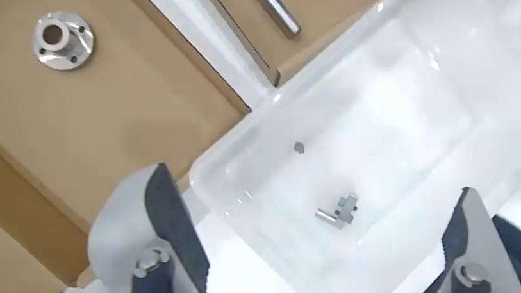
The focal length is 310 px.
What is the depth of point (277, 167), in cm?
33.8
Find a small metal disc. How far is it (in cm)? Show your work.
Location: (63, 36)
Edge pixels: (33, 41), (93, 41)
Size in the image = 93 - 33 = 60 px
Physical size ≈ 5.6 cm
Distance = focal length · physical size / size in the image = 310 · 5.6 / 60 = 28.9 cm
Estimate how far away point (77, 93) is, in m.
0.289
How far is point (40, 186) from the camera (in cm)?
29.0
